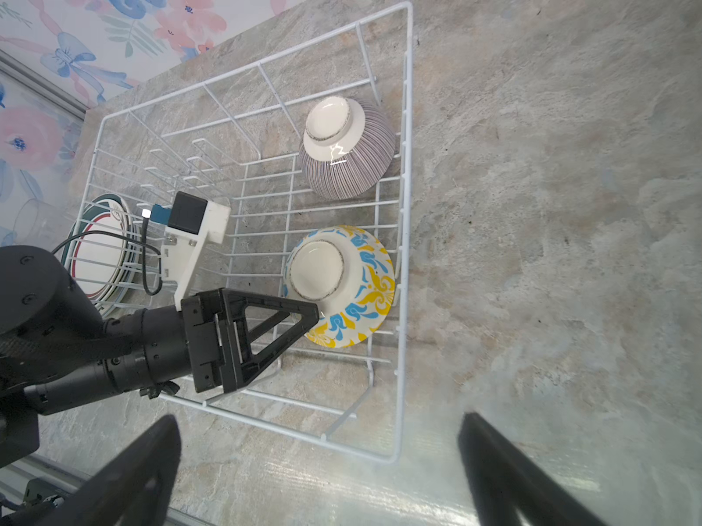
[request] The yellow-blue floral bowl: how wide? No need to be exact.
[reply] 8 cm
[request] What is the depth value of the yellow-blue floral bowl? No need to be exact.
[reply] 24 cm
